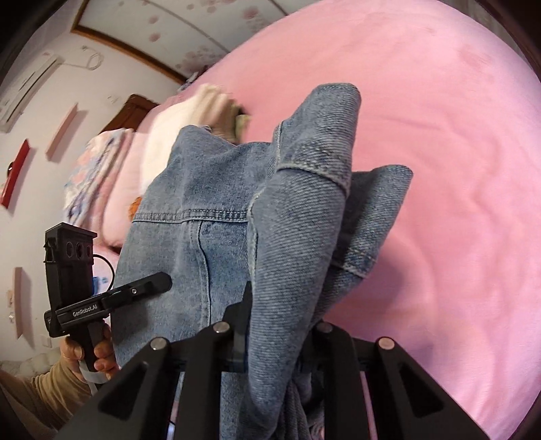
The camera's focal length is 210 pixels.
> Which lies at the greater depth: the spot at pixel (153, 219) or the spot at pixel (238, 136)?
the spot at pixel (238, 136)
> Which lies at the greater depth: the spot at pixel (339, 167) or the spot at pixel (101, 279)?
the spot at pixel (101, 279)
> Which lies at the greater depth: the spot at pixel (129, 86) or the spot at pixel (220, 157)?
the spot at pixel (129, 86)
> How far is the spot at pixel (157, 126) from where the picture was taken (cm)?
roughly 51.5 cm
